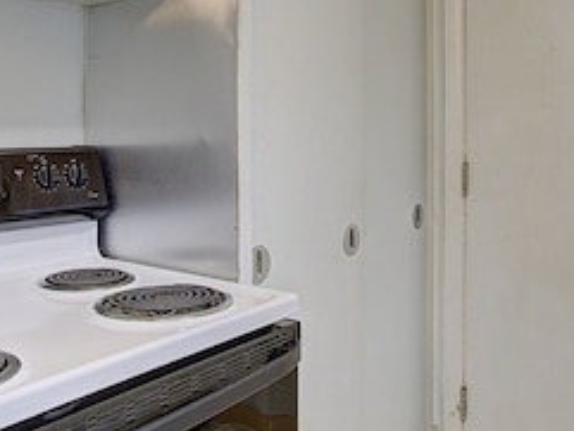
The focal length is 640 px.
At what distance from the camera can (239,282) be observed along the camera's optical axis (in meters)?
1.35

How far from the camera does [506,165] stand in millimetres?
2000

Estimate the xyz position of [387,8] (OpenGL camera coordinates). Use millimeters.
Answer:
(310, 641, -1870)

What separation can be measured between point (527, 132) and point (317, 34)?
0.81m

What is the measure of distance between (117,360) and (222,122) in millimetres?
576

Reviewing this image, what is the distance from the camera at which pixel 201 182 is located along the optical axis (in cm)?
137

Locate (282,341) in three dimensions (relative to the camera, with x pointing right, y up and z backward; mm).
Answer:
(-5, -220, -1198)

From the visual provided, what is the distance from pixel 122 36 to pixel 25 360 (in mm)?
840

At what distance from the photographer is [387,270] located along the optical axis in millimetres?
1963

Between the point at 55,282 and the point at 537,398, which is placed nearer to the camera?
the point at 55,282

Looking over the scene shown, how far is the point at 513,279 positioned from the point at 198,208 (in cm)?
114

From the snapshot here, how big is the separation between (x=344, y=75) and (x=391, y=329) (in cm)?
83

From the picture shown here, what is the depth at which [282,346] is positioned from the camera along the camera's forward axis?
120cm

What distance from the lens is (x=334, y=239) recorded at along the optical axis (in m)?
1.65

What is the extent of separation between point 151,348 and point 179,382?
0.08 metres

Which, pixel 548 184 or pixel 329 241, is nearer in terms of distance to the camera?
pixel 329 241

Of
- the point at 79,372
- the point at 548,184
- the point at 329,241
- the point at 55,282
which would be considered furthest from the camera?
the point at 548,184

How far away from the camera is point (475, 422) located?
2.18 m

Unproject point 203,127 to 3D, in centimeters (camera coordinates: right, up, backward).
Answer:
(-17, 20, -135)

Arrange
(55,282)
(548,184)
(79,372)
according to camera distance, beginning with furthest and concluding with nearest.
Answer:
(548,184), (55,282), (79,372)

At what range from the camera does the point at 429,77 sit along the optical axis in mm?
2076

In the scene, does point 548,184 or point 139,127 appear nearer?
point 139,127

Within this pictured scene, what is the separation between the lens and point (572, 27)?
1.81 m
